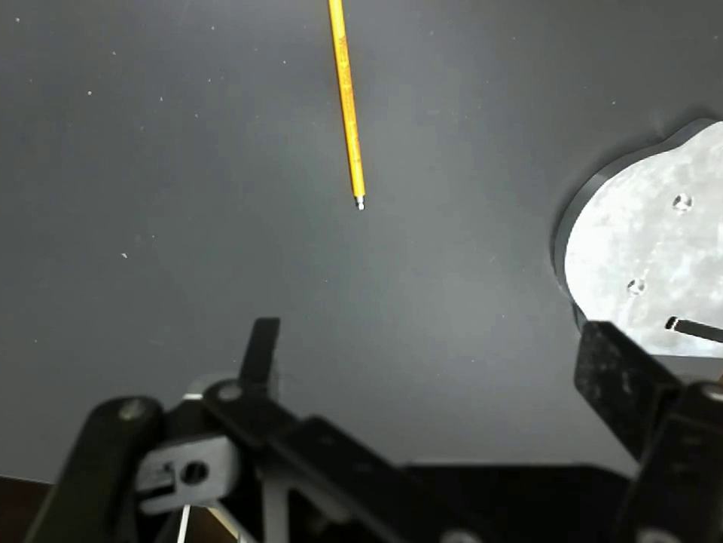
**What depth would a depth sensor at the camera report for the stick near (348, 105)?**
roughly 38.0 cm

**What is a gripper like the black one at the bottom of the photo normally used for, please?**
It is normally used for grasping and holding objects.

**Tell me the distance between the camera and pixel (267, 392).**
roughly 12.2 cm

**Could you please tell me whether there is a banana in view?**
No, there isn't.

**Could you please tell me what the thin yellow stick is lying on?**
A dark grey surface.

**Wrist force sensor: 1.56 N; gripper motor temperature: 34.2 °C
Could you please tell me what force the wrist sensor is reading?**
The wrist force sensor is reading 1.56 N.

